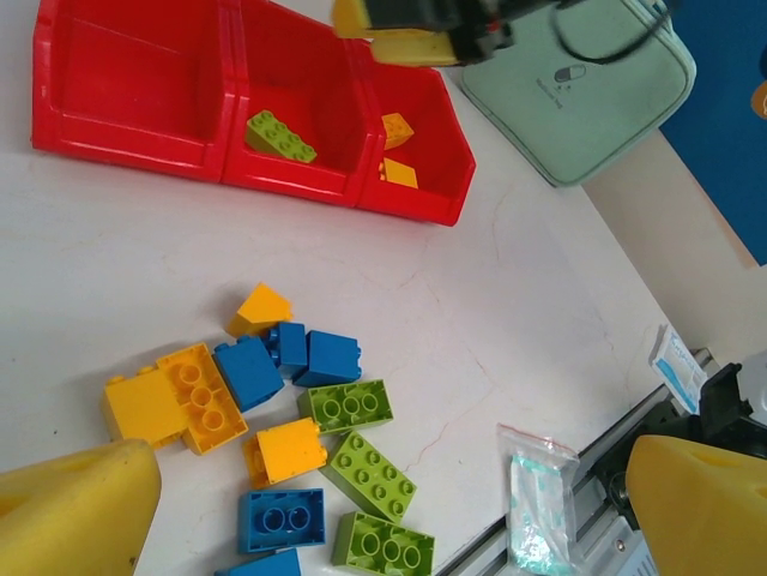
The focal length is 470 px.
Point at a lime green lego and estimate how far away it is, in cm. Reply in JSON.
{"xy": [363, 474], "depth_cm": 32.1}
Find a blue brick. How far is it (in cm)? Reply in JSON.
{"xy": [252, 377], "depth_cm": 29.8}
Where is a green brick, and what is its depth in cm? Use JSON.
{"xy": [372, 545], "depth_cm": 30.2}
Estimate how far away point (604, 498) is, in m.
0.463
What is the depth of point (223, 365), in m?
0.293
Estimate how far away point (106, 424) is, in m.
0.269
